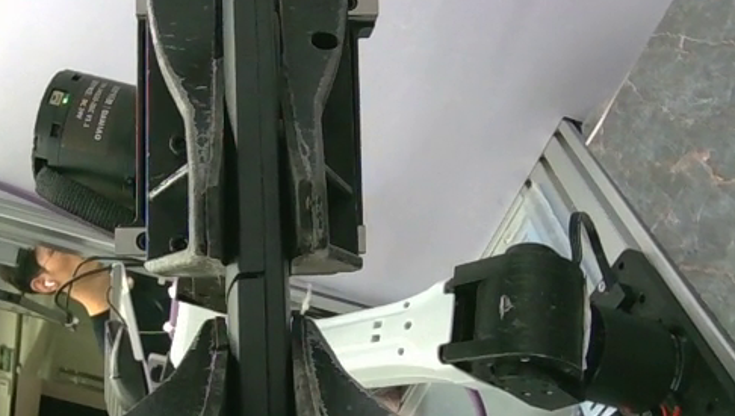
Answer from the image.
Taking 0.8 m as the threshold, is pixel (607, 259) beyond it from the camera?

no

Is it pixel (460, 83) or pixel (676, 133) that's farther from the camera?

pixel (460, 83)

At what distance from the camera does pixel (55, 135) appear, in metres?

0.265

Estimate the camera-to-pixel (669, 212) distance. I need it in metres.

0.506

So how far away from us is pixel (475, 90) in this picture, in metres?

0.673

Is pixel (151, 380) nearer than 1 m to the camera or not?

yes

